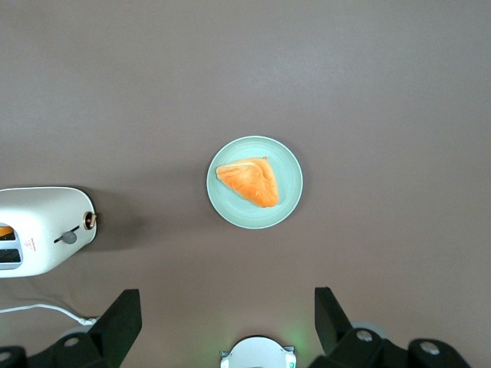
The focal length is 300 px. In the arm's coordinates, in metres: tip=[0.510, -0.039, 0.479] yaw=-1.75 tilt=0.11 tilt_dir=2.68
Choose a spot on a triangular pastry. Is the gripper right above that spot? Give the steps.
Triangular pastry: at (250, 180)
Where the gripper would land: (252, 157)
Gap right in the picture ~ -0.003 m
Gap up in the picture ~ -0.043 m
Picture right, in the arm's axes = (cos(yaw), sin(yaw)) = (cos(-1.75), sin(-1.75)) = (-0.178, -0.984)
Picture up, in the arm's axes = (-sin(yaw), cos(yaw)) = (0.984, -0.178)
Move = gap right * picture right + gap up * picture up = -0.003 * (-0.178, -0.984) + (-0.043) * (0.984, -0.178) = (-0.042, 0.011) m
Goal = tip + move = (0.510, -0.039) + (-0.042, 0.011) = (0.468, -0.028) m
Length of the move = sqrt((-0.042)**2 + 0.011**2) = 0.043 m
Lined up (within 0.02 m)? 0.043 >= 0.02, so no
